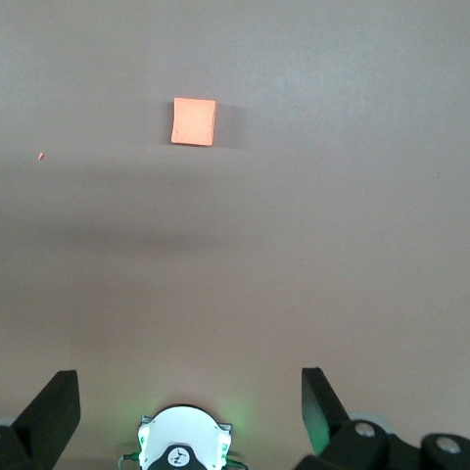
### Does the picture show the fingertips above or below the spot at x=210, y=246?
below

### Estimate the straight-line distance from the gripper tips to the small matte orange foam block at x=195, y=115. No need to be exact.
448 millimetres

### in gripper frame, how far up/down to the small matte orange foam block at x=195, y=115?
up 189 millimetres

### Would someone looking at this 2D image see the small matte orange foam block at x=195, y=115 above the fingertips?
yes

